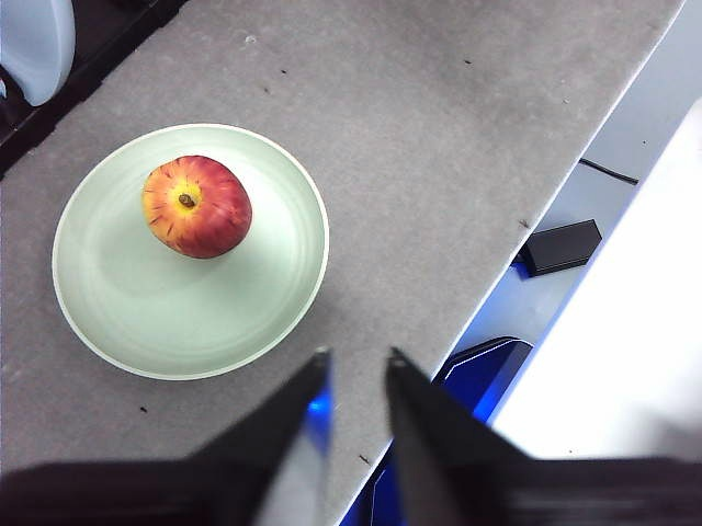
Input: Is pixel (646, 186) at less than 35 in from the camera?
Output: Yes.
Input: Please report the distance between the lens and pixel (540, 297). Tell me briefly.
Output: 48.0 in or so.
Input: How far is pixel (246, 167) from me, looking through this camera? Tell me briefly.
Output: About 16.1 in from the camera.
Input: Find the distance between pixel (257, 319) and the camera. Tell me briefly.
Output: About 14.7 in.
Input: which one closer to camera, pixel (225, 214) or pixel (360, 286)? Tell me briefly.
Output: The closer one is pixel (225, 214).
